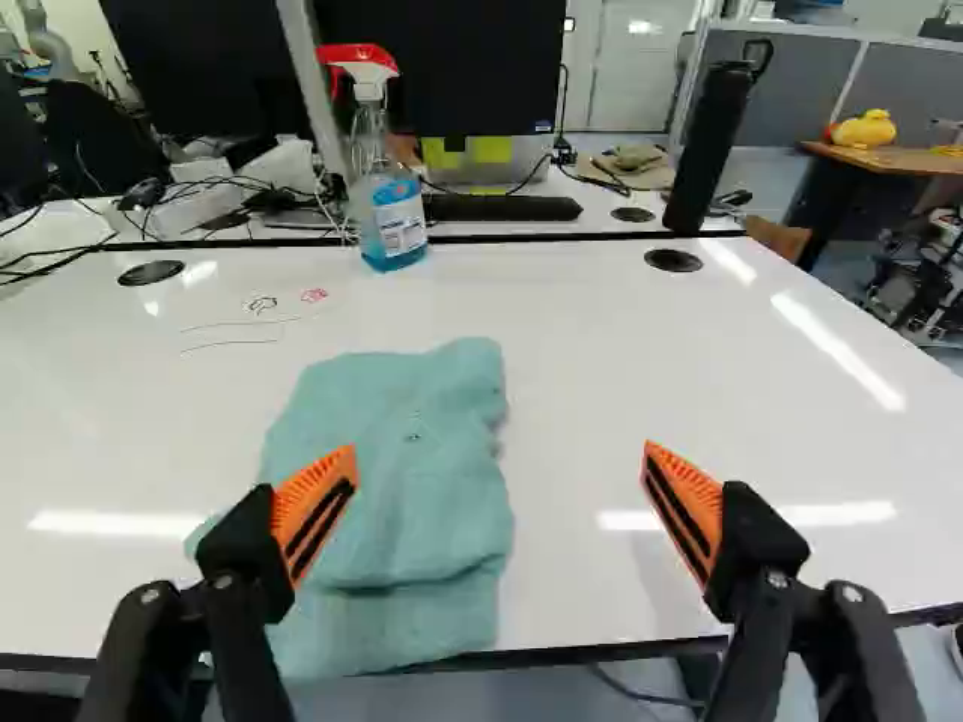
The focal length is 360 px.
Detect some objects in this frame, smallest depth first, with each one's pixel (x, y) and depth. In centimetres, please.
- teal cloth: [411, 569]; 20.2 cm
- blue spray bottle: [385, 203]; 50.2 cm
- black computer monitor: [220, 68]; 51.7 cm
- black water bottle: [716, 116]; 54.8 cm
- black computer monitor: [485, 66]; 60.0 cm
- black keyboard: [438, 208]; 71.5 cm
- gray cubicle partition: [807, 75]; 149.7 cm
- yellow rubber duck: [874, 128]; 167.3 cm
- wooden table: [823, 200]; 197.0 cm

